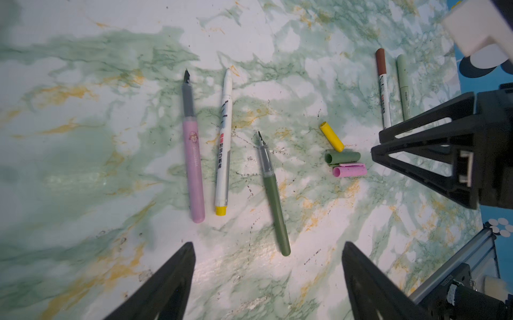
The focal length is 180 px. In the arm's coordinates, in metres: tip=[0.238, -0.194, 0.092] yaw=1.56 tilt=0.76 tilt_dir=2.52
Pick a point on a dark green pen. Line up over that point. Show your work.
Dark green pen: at (273, 194)
Spot straight below the gripper: (222, 218)
Error right in the image ≈ 0.048 m
Error up in the image ≈ 0.019 m
Image right, in the arm's axes = (cos(yaw), sin(yaw)) = (cos(1.56), sin(1.56)) = (0.011, 1.000)
Image up, in the arm's axes = (-sin(yaw), cos(yaw)) = (-1.000, 0.011)
Move = error right × image right + error up × image up = 0.048 × (0.011, 1.000) + 0.019 × (-1.000, 0.011) = (-0.018, 0.048) m
Target = tip + move = (0.238, -0.194) + (-0.018, 0.048) = (0.220, -0.146) m
Distance to move = √((-0.018)² + 0.048²) = 0.051 m
Lined up before the move (within 0.02 m)? 0.051 ≥ 0.02, so no
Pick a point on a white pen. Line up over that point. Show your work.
White pen: at (223, 144)
Spot straight below the gripper: (222, 218)
Error right in the image ≈ -0.004 m
Error up in the image ≈ 0.063 m
Image right, in the arm's axes = (cos(yaw), sin(yaw)) = (cos(1.56), sin(1.56)) = (0.011, 1.000)
Image up, in the arm's axes = (-sin(yaw), cos(yaw)) = (-1.000, 0.011)
Move = error right × image right + error up × image up = -0.004 × (0.011, 1.000) + 0.063 × (-1.000, 0.011) = (-0.063, -0.003) m
Target = tip + move = (0.238, -0.194) + (-0.063, -0.003) = (0.175, -0.197) m
Distance to move = √((-0.063)² + (-0.003)²) = 0.063 m
Lined up before the move (within 0.02 m)? 0.063 ≥ 0.02, so no
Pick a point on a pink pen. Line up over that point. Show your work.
Pink pen: at (193, 166)
Spot straight below the gripper: (222, 218)
Error right in the image ≈ -0.028 m
Error up in the image ≈ 0.044 m
Image right, in the arm's axes = (cos(yaw), sin(yaw)) = (cos(1.56), sin(1.56)) = (0.011, 1.000)
Image up, in the arm's axes = (-sin(yaw), cos(yaw)) = (-1.000, 0.011)
Move = error right × image right + error up × image up = -0.028 × (0.011, 1.000) + 0.044 × (-1.000, 0.011) = (-0.044, -0.028) m
Target = tip + move = (0.238, -0.194) + (-0.044, -0.028) = (0.194, -0.222) m
Distance to move = √((-0.044)² + (-0.028)²) = 0.052 m
Lined up before the move (within 0.02 m)? 0.052 ≥ 0.02, so no
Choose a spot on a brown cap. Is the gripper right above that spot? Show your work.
Brown cap: at (381, 61)
Spot straight below the gripper: (222, 218)
Error right in the image ≈ 0.259 m
Error up in the image ≈ 0.212 m
Image right, in the arm's axes = (cos(yaw), sin(yaw)) = (cos(1.56), sin(1.56)) = (0.011, 1.000)
Image up, in the arm's axes = (-sin(yaw), cos(yaw)) = (-1.000, 0.011)
Move = error right × image right + error up × image up = 0.259 × (0.011, 1.000) + 0.212 × (-1.000, 0.011) = (-0.209, 0.261) m
Target = tip + move = (0.238, -0.194) + (-0.209, 0.261) = (0.029, 0.067) m
Distance to move = √((-0.209)² + 0.261²) = 0.334 m
Lined up (within 0.02 m)? 0.334 ≥ 0.02, so no
